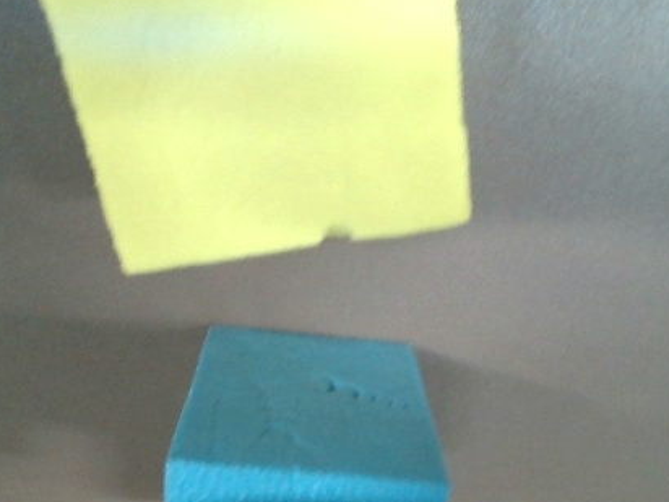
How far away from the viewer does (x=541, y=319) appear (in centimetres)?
18.0

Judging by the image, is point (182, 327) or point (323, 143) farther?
point (182, 327)

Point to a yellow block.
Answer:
[268, 82]

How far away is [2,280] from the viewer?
171 millimetres

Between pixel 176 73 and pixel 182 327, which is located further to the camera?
pixel 182 327

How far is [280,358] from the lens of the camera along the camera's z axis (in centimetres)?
17.1

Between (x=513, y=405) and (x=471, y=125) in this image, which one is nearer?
(x=471, y=125)

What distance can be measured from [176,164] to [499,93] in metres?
0.082

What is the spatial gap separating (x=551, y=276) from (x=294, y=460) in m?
0.088

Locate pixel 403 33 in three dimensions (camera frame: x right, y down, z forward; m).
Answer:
(0.016, -0.050, 0.149)

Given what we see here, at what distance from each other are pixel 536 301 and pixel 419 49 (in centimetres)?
7.6

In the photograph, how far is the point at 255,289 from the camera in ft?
0.574

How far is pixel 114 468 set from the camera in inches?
7.65

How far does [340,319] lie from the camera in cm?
17.9

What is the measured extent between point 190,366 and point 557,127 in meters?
0.119

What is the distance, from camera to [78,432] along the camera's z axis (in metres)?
0.189

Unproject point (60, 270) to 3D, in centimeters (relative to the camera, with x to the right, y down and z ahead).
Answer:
(-7.6, 0.5, 17.1)

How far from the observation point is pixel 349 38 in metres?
0.149
